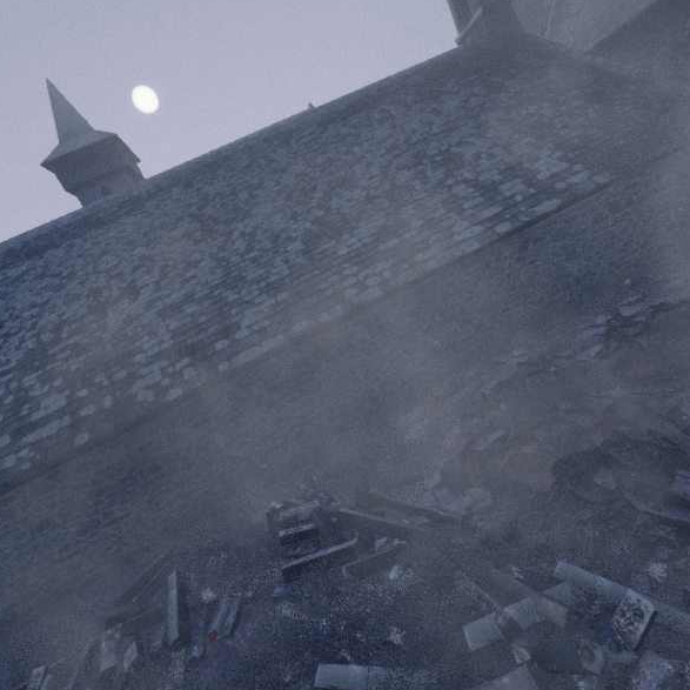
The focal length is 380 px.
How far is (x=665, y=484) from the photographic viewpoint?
13.0 feet

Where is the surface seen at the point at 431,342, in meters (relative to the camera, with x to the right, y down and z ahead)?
(2.15, -0.06, 9.24)

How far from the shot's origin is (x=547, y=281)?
31.6 feet

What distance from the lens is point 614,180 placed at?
30.7 ft

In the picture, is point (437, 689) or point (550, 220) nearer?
point (437, 689)

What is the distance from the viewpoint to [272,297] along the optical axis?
30.0 ft

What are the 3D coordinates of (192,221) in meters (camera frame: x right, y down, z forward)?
(-4.66, -3.78, 11.50)

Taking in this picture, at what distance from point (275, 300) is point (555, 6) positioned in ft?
73.7

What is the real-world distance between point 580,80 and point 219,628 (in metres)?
17.0

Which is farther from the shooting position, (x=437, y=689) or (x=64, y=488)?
(x=64, y=488)

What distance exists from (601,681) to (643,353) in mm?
5073

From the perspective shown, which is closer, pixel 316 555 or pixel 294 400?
pixel 316 555

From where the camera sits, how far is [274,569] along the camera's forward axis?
6051 mm

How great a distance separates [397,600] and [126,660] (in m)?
3.90

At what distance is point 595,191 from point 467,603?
9800mm

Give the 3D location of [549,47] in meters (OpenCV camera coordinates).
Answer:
(7.21, -10.48, 13.04)

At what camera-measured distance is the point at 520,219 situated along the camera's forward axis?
912 cm

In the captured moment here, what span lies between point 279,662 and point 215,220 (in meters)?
10.6

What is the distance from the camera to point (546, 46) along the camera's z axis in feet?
43.1

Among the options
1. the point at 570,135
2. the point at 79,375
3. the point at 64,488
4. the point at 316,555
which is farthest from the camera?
the point at 570,135

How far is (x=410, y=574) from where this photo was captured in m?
4.91

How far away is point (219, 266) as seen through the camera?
10.0 m

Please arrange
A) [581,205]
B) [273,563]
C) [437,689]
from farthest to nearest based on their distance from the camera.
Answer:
[581,205] → [273,563] → [437,689]
